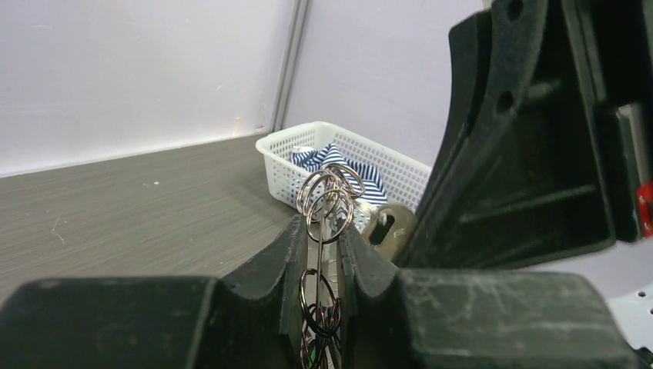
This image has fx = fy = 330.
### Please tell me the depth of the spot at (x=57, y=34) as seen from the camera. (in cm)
49.3

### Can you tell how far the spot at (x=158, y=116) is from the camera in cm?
67.4

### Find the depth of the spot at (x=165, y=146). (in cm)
70.7

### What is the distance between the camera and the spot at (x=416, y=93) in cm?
69.5

